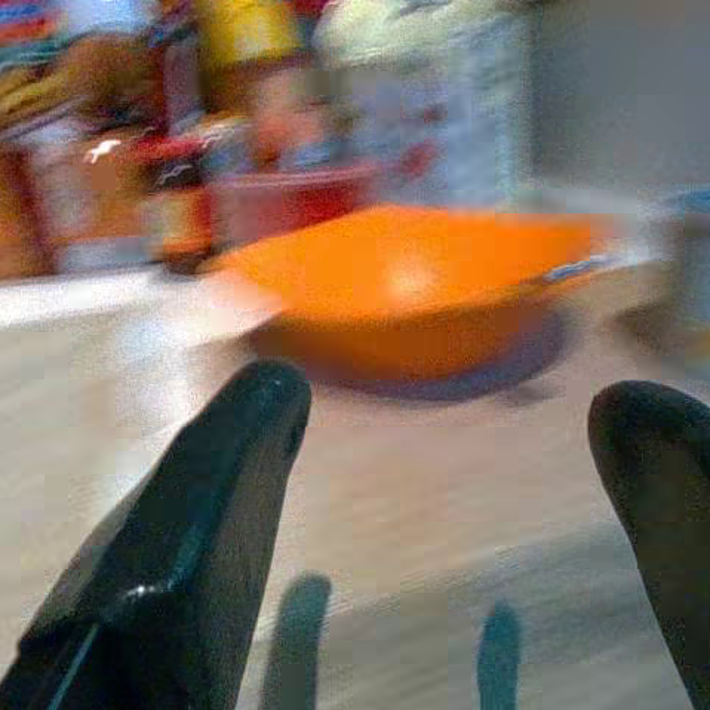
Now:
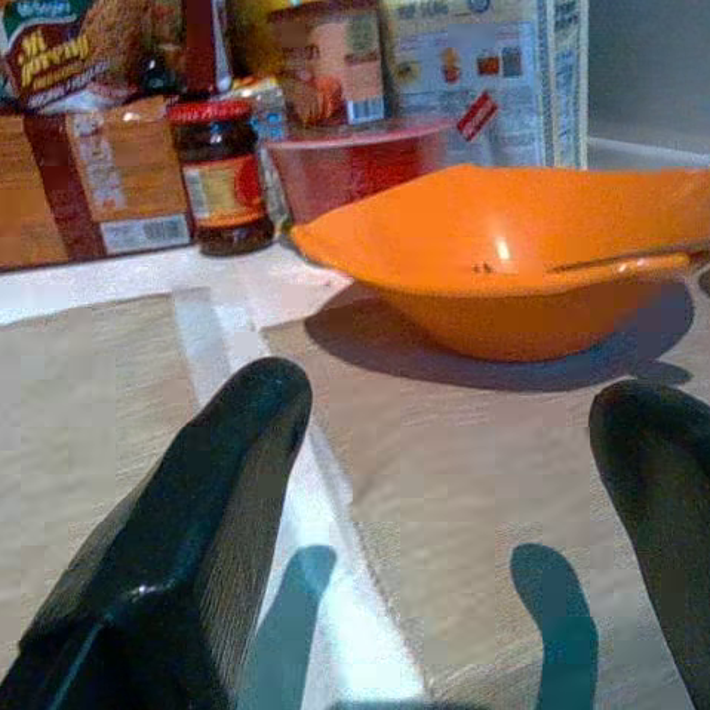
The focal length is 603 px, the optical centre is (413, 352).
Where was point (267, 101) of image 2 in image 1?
[224, 141]
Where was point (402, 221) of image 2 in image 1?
[324, 253]
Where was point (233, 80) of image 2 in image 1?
[199, 119]
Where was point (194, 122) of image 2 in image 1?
[155, 157]
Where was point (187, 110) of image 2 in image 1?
[149, 146]
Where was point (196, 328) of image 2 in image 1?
[137, 341]
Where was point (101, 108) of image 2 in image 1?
[70, 141]
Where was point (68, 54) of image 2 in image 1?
[43, 92]
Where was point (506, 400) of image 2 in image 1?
[384, 408]
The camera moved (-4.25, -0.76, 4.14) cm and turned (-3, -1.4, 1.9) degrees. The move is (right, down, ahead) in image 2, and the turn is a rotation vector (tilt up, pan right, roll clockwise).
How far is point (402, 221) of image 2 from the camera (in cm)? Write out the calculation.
In image 1: (324, 253)
Lens distortion: small
Without the rotation = (324, 253) rotated by (3, 1.4, -1.9) degrees = (334, 223)
Disparity in x = 334 - 402 = -68 px
Pixels from centre = 334 - 413 = -79 px
Depth = (focal length * move right - pixels from centre * move ahead) / disparity = (603 * (-4.25) - (-79) * 4.14) / (-68) = (-2562.75 - (-327.06)) / (-68) = -2235.69 / (-68) = 32.9 cm
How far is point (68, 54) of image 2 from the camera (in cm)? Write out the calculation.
In image 1: (43, 92)
Lens distortion: too large to triangulate
Depth ~ 41.7 cm
